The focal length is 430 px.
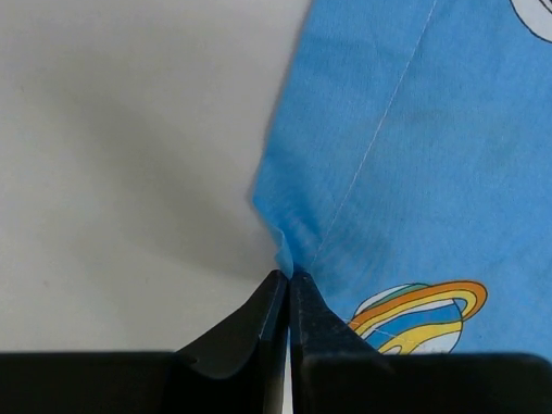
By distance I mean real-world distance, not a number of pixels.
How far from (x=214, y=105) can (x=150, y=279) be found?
6.8 cm

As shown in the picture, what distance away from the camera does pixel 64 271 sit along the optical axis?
0.161 metres

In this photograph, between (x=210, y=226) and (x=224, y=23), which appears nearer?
(x=224, y=23)

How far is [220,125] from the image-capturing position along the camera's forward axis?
0.438 feet

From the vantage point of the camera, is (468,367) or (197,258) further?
(197,258)

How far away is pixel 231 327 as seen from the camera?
0.303 feet

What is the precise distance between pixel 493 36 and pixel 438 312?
8.9 centimetres

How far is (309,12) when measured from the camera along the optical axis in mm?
119

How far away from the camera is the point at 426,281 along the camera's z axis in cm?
14.0

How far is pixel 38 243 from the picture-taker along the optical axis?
15.8 cm

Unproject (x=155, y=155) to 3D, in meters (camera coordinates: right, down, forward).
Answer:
(-0.038, -0.016, 0.140)

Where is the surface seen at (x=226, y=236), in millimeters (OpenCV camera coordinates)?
(-17, 10, 146)

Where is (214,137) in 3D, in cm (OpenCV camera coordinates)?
(-1.9, -2.1, 13.5)

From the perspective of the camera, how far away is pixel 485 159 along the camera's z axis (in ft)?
0.414

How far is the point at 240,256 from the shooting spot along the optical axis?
0.484ft

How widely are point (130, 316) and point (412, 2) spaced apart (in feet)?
0.468

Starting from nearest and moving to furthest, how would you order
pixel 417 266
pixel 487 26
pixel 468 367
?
pixel 468 367
pixel 487 26
pixel 417 266

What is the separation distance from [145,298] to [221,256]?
36 mm

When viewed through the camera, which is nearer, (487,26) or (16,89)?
(487,26)

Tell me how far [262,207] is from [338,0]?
0.210ft

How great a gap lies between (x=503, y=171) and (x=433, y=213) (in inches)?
0.96

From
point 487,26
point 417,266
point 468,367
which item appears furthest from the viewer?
point 417,266

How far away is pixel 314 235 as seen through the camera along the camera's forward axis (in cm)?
14.0
